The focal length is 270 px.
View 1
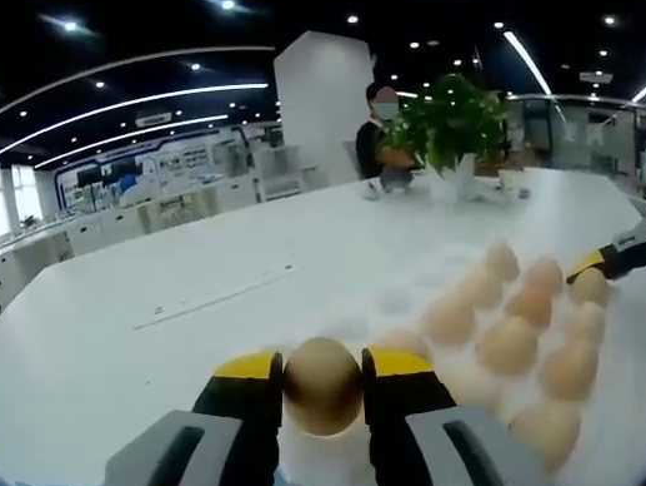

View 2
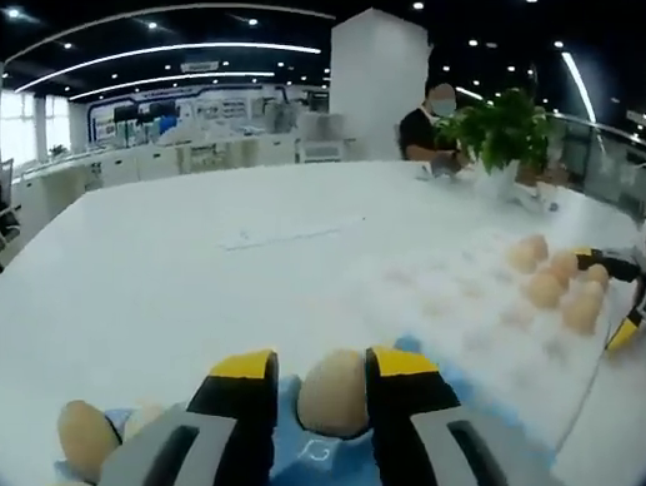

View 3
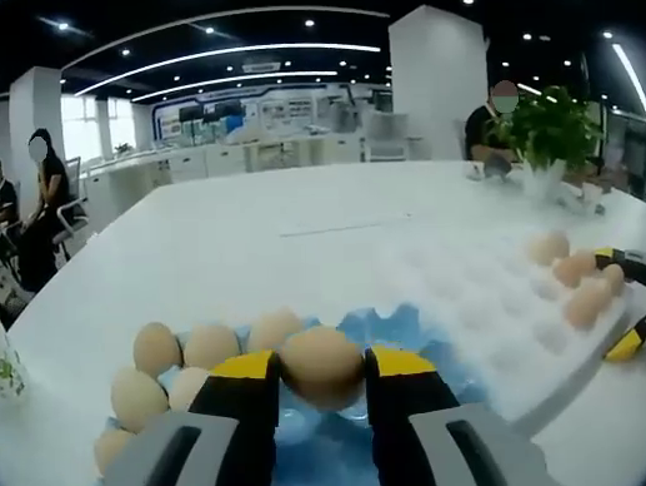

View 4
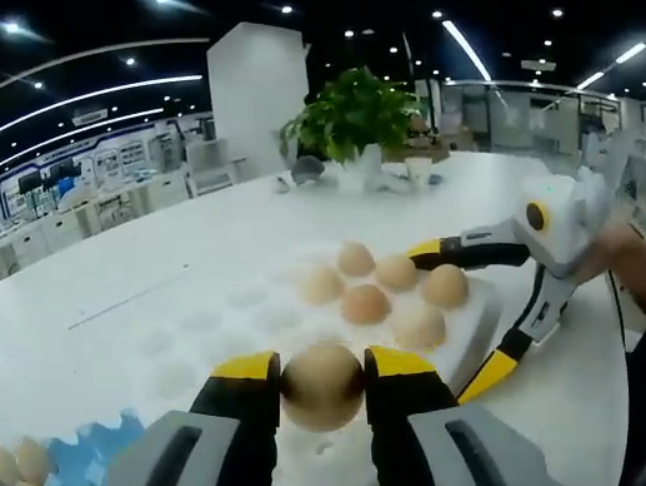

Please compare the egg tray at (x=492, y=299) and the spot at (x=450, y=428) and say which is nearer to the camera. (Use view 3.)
spot at (x=450, y=428)

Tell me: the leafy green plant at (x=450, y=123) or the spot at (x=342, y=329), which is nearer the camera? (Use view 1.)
spot at (x=342, y=329)

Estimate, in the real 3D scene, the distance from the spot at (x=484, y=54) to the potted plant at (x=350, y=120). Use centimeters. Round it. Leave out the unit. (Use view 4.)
517

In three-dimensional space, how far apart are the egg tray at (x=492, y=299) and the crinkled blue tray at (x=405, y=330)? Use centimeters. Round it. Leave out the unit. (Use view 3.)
9

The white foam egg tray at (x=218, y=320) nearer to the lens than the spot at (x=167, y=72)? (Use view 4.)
Yes.

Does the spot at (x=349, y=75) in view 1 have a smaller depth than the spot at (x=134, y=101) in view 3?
Yes.

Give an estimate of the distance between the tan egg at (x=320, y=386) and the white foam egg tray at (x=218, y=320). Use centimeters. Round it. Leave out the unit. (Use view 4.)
16

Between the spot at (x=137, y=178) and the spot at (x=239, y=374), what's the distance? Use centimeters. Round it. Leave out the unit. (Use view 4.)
327

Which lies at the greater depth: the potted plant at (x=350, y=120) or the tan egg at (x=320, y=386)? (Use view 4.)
potted plant

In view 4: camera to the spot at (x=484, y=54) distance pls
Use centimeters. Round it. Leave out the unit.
333

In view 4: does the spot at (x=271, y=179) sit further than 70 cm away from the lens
Yes.

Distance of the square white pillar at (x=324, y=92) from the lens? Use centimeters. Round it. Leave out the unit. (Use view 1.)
291

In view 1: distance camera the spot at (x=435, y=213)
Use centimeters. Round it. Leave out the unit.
56

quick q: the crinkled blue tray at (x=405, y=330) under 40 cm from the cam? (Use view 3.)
Yes.

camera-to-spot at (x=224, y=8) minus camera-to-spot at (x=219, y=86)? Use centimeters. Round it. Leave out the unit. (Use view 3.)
-233

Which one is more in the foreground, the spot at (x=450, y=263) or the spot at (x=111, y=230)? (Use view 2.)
spot at (x=450, y=263)

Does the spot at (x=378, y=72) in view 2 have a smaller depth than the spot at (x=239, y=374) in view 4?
No.

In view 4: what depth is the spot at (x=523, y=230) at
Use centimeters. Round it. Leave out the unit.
18

